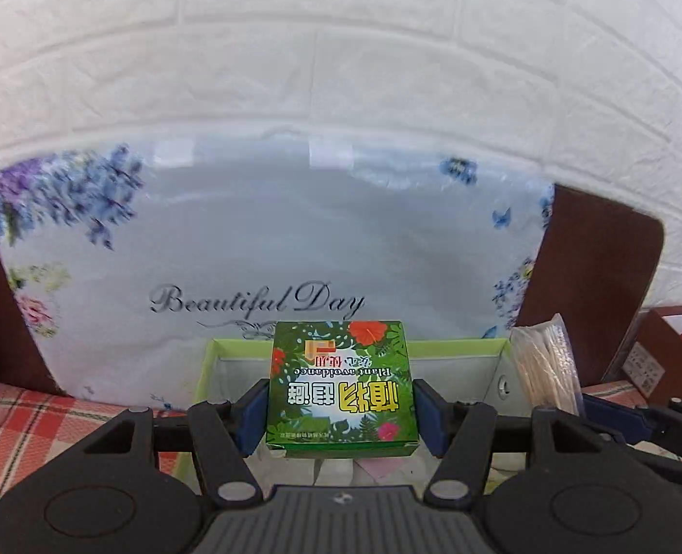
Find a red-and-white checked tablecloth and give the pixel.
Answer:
(23,436)

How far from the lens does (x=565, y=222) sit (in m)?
0.272

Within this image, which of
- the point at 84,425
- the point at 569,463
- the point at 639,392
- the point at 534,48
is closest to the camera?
the point at 569,463

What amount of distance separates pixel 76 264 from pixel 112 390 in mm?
148

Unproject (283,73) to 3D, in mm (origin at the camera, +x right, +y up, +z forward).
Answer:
(-39, 140, 217)

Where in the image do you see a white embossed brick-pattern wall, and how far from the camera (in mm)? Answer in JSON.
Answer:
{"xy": [347, 68], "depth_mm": 220}

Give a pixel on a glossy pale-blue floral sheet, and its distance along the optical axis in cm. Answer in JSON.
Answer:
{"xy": [259, 241], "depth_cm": 25.0}

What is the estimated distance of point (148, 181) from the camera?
21.7 centimetres

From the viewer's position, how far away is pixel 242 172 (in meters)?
0.226

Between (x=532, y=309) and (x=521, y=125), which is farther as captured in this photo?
(x=532, y=309)

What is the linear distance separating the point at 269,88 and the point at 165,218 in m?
0.115

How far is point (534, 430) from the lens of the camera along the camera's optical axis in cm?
7.6

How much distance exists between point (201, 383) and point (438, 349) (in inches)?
8.09

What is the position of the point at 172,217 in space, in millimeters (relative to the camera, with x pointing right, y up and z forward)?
(-118, 43, 232)

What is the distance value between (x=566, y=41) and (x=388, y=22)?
158 mm

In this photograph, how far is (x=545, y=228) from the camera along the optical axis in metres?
0.271

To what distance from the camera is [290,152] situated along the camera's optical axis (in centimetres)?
22.6

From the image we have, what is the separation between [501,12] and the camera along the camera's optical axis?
20.1 cm

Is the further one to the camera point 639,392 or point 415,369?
point 639,392

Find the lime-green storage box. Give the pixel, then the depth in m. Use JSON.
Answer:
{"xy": [454, 349], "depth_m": 0.318}

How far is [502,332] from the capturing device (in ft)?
1.053
